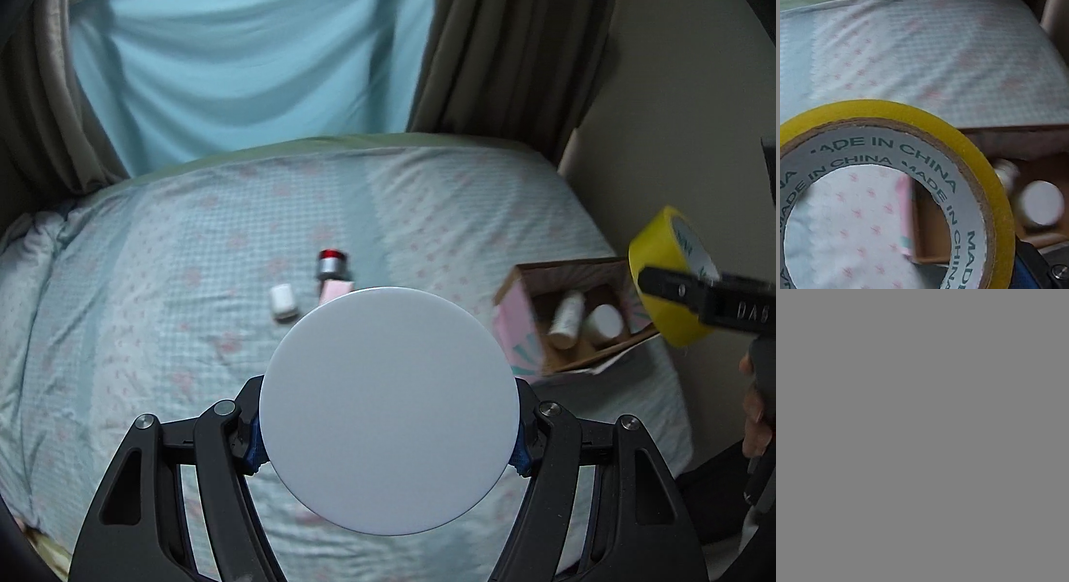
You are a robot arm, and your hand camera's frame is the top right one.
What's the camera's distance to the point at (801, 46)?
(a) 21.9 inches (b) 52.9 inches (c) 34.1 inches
a
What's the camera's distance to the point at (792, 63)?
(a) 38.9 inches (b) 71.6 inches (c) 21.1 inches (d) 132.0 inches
c
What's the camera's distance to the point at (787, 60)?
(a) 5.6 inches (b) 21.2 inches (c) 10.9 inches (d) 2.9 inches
b
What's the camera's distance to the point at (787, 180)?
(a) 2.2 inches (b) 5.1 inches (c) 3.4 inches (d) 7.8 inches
c
